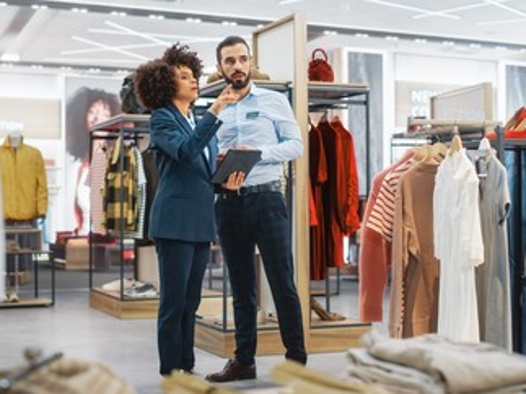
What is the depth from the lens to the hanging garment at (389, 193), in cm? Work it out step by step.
Edges: (412, 156), (386, 240)
Physical size parallel to the image plane: about 37.5 cm
Size in the image = sqrt((412 - 386)^2 + (240 - 156)^2) = 88 px
Focal length: about 920 px
Depth = focal length * physical size / size in the image = 920 * 37.5 / 88 = 392.0 cm
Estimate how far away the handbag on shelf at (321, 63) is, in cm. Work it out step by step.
Edges: (321, 48), (321, 82)
Physical size parallel to the image plane: about 21.0 cm
Size in the image = 82 - 48 = 34 px
Depth = focal length * physical size / size in the image = 920 * 21.0 / 34 = 568.2 cm
